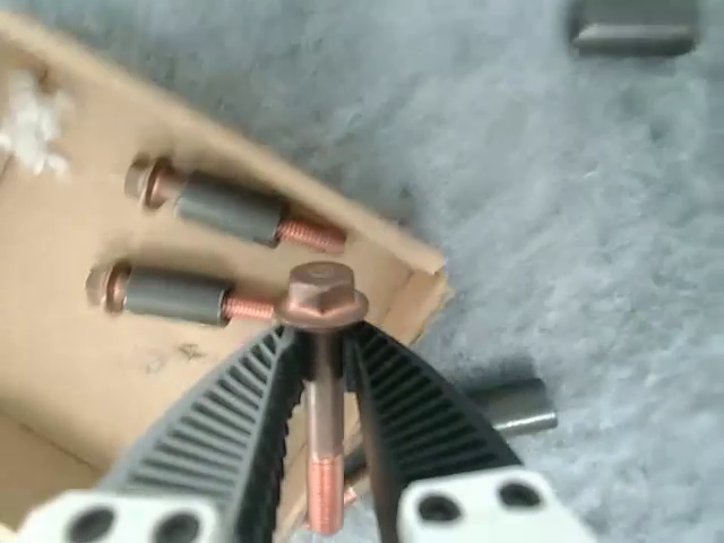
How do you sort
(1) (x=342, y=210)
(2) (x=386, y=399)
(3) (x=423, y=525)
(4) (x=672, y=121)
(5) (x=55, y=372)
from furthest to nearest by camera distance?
(5) (x=55, y=372) > (4) (x=672, y=121) > (1) (x=342, y=210) > (2) (x=386, y=399) > (3) (x=423, y=525)

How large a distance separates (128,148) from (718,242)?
20.7 centimetres

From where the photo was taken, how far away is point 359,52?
173 millimetres

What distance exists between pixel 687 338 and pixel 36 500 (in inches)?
9.23

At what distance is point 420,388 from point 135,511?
5.5 cm

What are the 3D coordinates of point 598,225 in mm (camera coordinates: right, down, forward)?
(82, -16, 175)

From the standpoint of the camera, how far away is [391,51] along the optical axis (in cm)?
17.2

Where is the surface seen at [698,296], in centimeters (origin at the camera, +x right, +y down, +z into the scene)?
(11.6, 0.9, 17.6)

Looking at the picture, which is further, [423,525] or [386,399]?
[386,399]

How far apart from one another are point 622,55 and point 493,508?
0.502 ft

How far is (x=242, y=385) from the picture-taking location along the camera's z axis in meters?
0.103

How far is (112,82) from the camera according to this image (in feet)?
0.465

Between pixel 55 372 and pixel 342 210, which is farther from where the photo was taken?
pixel 55 372

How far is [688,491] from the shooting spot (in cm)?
18.9

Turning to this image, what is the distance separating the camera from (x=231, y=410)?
0.097 meters

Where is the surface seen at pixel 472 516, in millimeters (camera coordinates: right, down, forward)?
(16, 34, 72)

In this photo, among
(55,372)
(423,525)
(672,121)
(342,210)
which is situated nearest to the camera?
(423,525)

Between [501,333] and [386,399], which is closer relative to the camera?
[386,399]

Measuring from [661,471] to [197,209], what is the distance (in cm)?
19.1

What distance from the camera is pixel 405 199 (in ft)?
0.590

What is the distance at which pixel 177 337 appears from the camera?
7.65 inches

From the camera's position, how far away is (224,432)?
9.1cm

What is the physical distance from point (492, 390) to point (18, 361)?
7.22 inches
